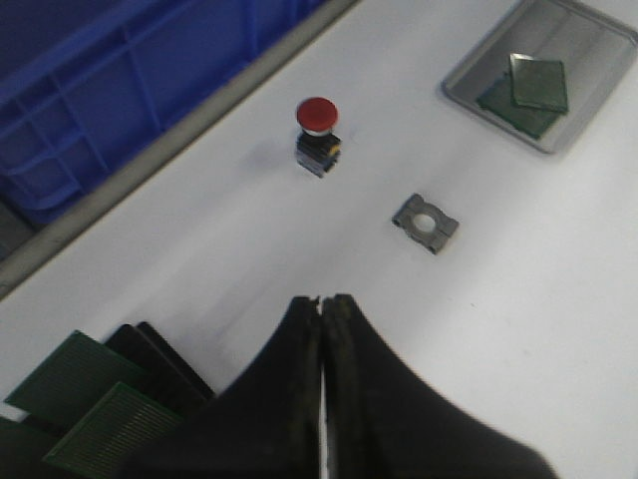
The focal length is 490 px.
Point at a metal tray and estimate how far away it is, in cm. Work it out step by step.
Pixel: (563, 30)
Endpoints: (493, 29), (600, 106)
Size in the image = √((600 - 493)² + (106 - 29)²) = 132 px
Actual size ≈ 15.5 cm
Distance = focal length · actual size / size in the image = 490 · 15.5 / 132 = 57.5 cm
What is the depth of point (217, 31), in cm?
46.0
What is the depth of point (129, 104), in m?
0.427
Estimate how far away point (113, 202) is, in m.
0.481
